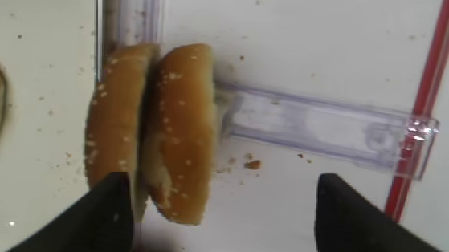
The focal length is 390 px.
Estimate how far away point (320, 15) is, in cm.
22.0
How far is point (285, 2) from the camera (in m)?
0.221
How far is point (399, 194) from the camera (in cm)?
24.2
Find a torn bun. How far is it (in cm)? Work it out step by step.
Pixel: (178, 147)
Opposite edges: (171, 220), (190, 45)
Span in pixels = √((190 - 171)² + (220 - 45)²) = 176 px
Actual span ≈ 7.9 cm
Distance from the camera = focal length × actual span / span in pixels = 390 × 7.9 / 176 = 17.5 cm
